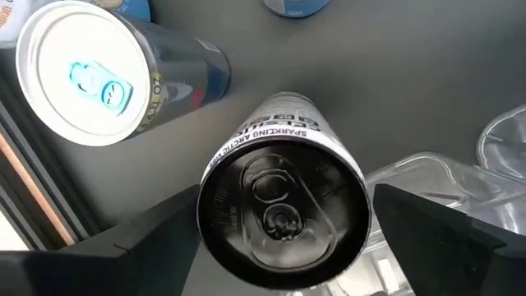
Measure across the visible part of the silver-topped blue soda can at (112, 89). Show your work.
Actual span: about 5.0 cm
Edges: (93, 145), (137, 21)
Span in the image = sqrt((137 - 93)^2 + (145 - 21)^2) = 132 px
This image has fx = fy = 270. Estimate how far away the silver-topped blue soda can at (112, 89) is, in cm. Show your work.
Depth = focal length * actual span / span in the image = 270 * 5.0 / 132 = 10.2 cm
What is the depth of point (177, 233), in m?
0.083
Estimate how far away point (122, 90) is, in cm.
9.5
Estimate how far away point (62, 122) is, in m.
0.100
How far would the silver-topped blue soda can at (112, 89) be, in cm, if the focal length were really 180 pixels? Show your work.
Depth = focal length * actual span / span in the image = 180 * 5.0 / 132 = 6.8 cm
